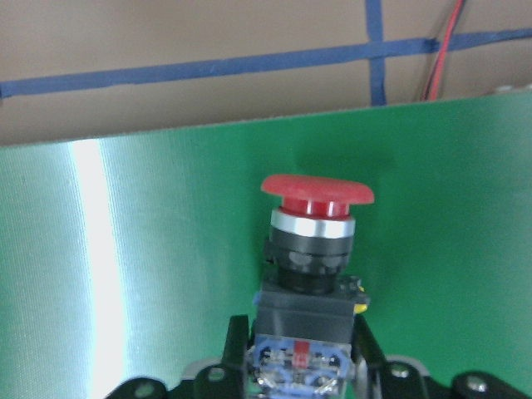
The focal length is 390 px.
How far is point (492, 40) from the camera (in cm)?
23.4
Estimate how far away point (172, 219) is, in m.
0.175
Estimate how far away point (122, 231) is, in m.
0.176
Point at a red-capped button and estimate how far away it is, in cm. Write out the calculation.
Location: (309, 195)
Edge pixels: (267, 192), (372, 202)
Apparent size = √((372 − 267)² + (202 − 192)²) = 105 px
Actual size ≈ 3.8 cm
Depth = focal length × actual size ÷ apparent size = 390 × 3.8 ÷ 105 = 14.1 cm
